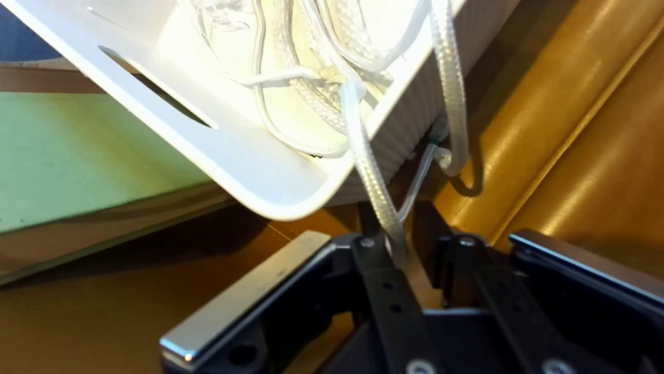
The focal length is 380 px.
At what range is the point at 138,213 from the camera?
0.195 metres

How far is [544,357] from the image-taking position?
72mm

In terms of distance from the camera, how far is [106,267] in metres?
0.193

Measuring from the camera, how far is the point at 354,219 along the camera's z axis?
0.959 ft

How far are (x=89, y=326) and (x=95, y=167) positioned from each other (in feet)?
0.256

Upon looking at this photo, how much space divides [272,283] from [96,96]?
220mm

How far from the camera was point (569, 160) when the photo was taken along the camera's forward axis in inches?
10.30

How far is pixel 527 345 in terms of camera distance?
76mm

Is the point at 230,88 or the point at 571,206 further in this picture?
the point at 230,88

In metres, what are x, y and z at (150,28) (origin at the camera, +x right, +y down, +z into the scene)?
(-0.168, -0.147, 0.353)

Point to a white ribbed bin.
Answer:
[259,171]

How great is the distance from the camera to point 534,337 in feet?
0.255

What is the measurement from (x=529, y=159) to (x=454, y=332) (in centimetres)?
21.7

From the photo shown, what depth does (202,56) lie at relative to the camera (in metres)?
0.356

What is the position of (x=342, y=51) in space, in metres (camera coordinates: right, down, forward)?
(0.009, -0.106, 0.297)

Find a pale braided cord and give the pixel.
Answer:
(369, 164)

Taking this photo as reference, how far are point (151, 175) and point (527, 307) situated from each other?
0.622 feet

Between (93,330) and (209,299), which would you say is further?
(209,299)

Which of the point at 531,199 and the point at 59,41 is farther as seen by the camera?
the point at 531,199
